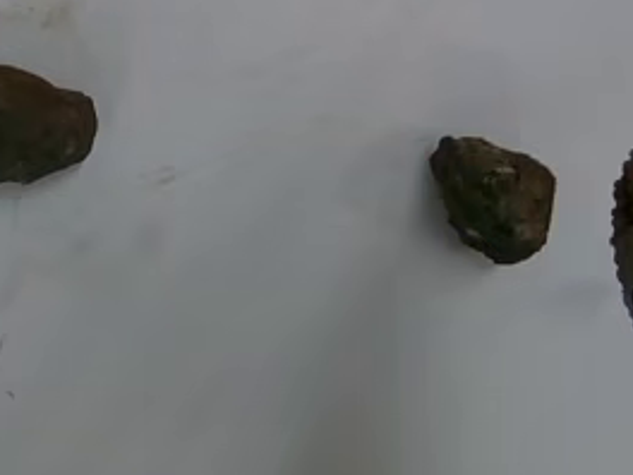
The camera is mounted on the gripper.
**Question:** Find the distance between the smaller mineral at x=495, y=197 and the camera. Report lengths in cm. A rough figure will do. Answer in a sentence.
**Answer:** The camera is separated from the smaller mineral at x=495, y=197 by 18 cm.

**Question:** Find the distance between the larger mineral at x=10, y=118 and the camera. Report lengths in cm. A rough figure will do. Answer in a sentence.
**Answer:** The camera is separated from the larger mineral at x=10, y=118 by 15 cm.

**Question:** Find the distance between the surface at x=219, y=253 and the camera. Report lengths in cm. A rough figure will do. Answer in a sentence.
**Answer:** The camera is separated from the surface at x=219, y=253 by 18 cm.

